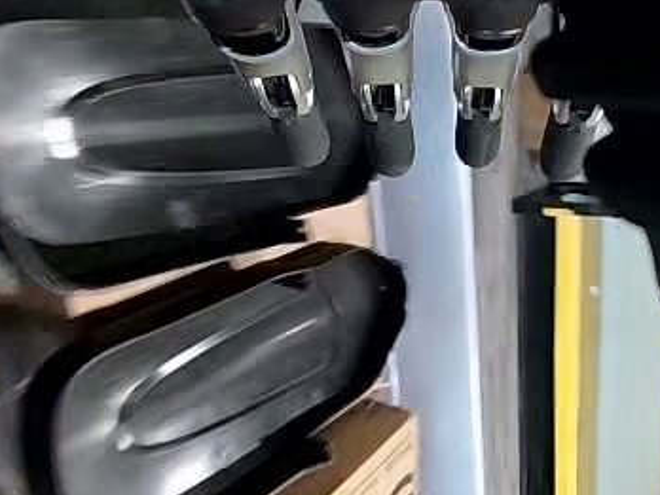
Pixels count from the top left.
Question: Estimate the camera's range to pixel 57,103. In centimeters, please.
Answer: 32

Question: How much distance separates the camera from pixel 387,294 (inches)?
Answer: 19

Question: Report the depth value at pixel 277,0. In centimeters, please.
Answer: 10

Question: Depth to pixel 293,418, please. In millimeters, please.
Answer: 440

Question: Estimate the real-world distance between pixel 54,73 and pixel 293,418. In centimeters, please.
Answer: 26

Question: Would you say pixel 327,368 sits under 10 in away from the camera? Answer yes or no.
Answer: No

